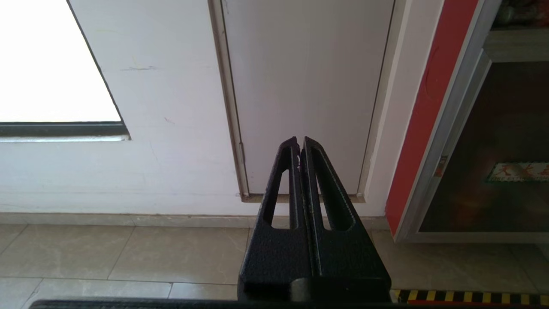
How far off is the spot at pixel (460, 131) from whoever took this picture in mm? Answer in a sentence.
The camera depth at the spot at pixel (460, 131) is 810 mm.

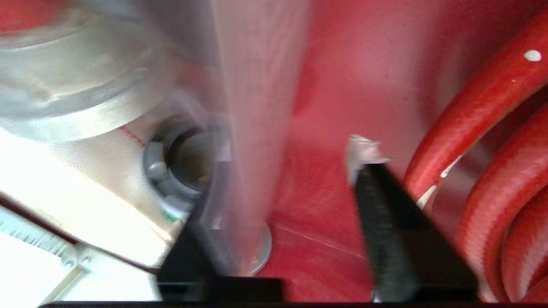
How far off is the spot at pixel (126, 105) from whoever took this picture in mm? Answer in a sentence.
The camera depth at the spot at pixel (126, 105) is 132 mm.

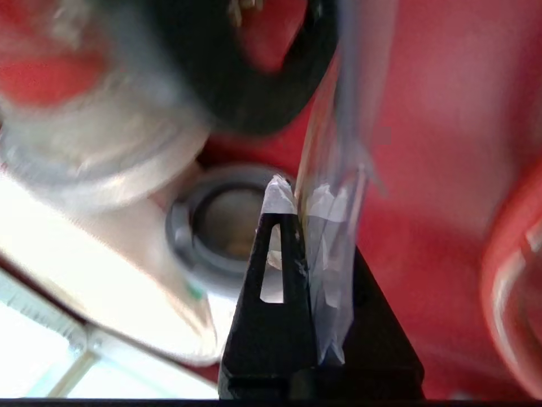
How far off is the spot at pixel (466, 18) from whoever took this picture in mm? Answer in a sentence.
The camera depth at the spot at pixel (466, 18) is 153 mm.

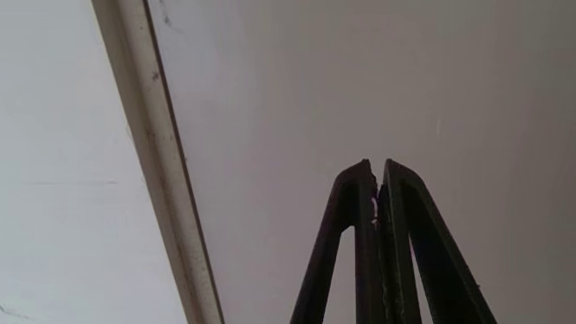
How far off is the spot at pixel (348, 118) from whoever took this picture in mm? Answer in a sentence.
The camera depth at the spot at pixel (348, 118) is 561 mm.

